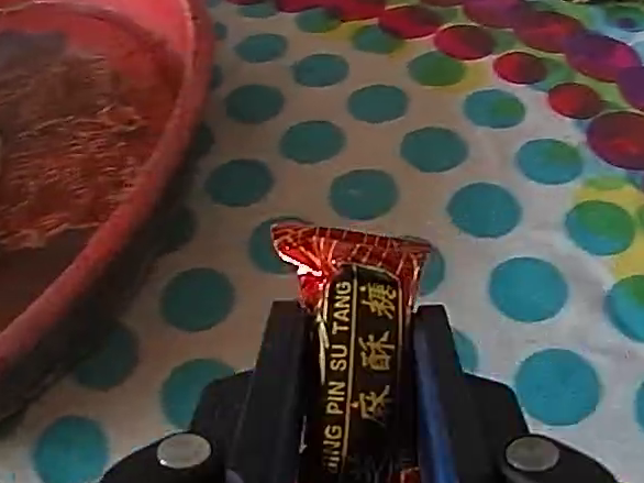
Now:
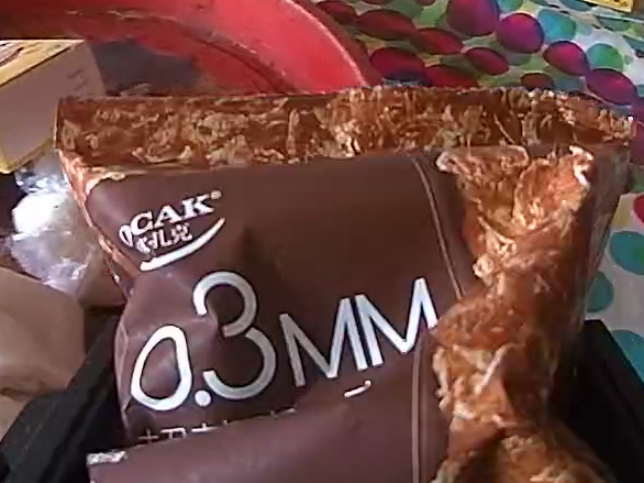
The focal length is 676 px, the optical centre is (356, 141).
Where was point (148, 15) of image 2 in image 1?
[28, 4]
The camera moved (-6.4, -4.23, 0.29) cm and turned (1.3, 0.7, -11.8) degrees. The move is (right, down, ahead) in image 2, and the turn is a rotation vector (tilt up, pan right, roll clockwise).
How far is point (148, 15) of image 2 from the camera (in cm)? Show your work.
Same point in image 1: (28, 4)
Lens distortion: too large to triangulate
Estimated depth ~ 35.7 cm
